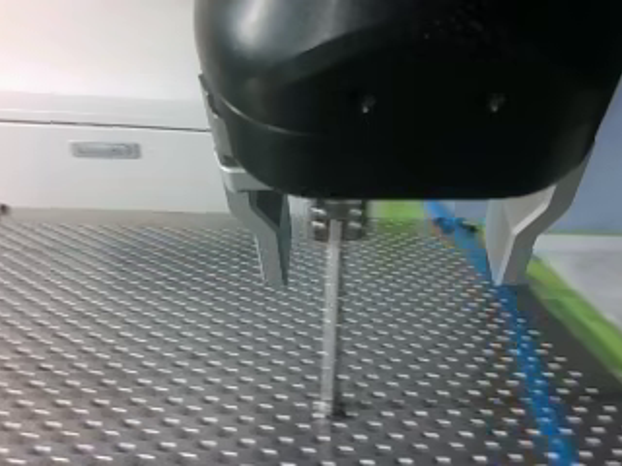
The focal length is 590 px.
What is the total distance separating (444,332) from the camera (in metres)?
0.438

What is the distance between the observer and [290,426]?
1.057 ft

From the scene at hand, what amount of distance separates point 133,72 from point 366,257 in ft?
2.980

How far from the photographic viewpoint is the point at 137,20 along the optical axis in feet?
4.192

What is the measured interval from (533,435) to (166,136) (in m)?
0.925

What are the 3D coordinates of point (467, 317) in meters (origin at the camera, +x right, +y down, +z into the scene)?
(0.125, 0.068, 0.465)

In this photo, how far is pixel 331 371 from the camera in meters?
0.330

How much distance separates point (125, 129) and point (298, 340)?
0.802 m

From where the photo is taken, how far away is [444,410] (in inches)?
13.48

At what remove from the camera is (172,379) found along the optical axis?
36.3 centimetres

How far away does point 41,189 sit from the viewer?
1.117 m

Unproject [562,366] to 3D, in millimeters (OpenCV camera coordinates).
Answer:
(174, 92, 398)

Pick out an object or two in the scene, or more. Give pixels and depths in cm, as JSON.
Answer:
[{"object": "thin upright post", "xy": [329, 321], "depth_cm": 32.2}]

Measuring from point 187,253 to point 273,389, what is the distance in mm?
246

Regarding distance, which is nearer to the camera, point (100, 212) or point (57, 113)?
point (100, 212)

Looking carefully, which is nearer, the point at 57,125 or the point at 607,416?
the point at 607,416

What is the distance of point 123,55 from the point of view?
1.290 metres

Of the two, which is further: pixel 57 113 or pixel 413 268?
pixel 57 113
